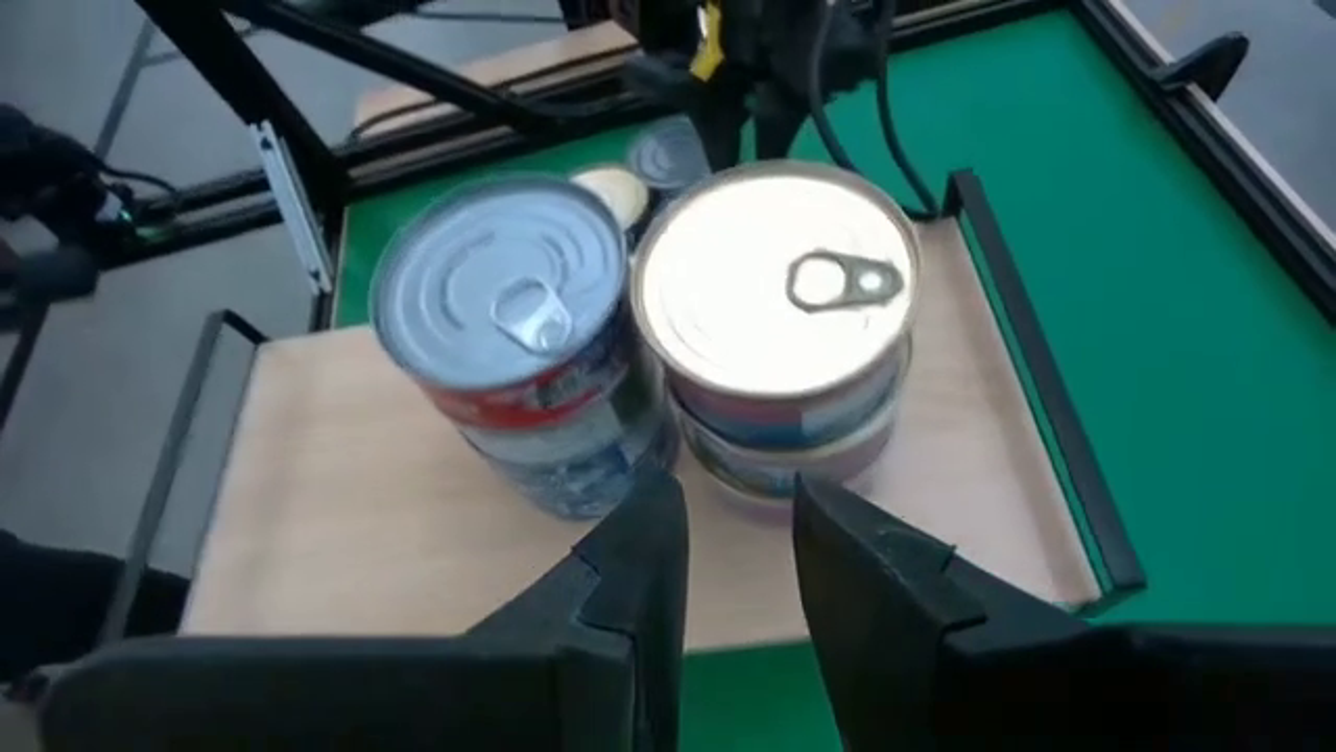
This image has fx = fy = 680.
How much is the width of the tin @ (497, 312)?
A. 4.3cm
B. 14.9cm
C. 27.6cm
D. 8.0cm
D. 8.0cm
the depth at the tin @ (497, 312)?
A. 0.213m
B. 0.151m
A. 0.213m
